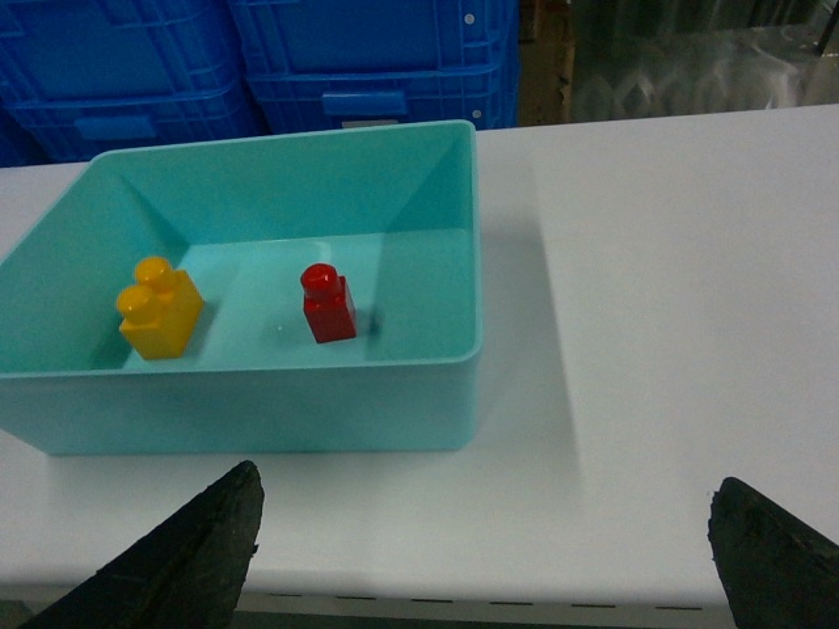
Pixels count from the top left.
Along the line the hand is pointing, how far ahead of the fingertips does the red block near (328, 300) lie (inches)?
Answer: Roughly 9.6 inches.
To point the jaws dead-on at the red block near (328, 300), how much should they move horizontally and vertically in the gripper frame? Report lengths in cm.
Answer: Left: 7.9 centimeters and down: 9.5 centimeters.
